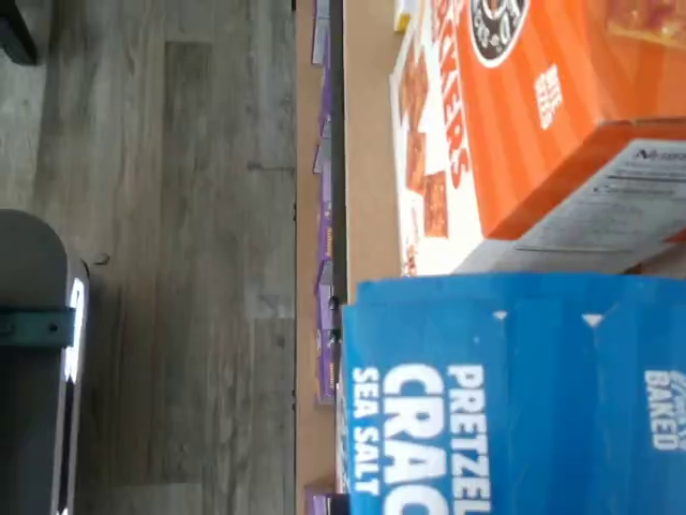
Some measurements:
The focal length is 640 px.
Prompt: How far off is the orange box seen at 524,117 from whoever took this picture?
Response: 7 inches

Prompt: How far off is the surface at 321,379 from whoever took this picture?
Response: 33 inches

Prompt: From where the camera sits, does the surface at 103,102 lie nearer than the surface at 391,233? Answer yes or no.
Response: No

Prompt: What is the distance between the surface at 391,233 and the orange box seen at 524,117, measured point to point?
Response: 7 inches

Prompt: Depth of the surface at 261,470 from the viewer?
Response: 39 inches

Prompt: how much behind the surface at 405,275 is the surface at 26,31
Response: 29 inches

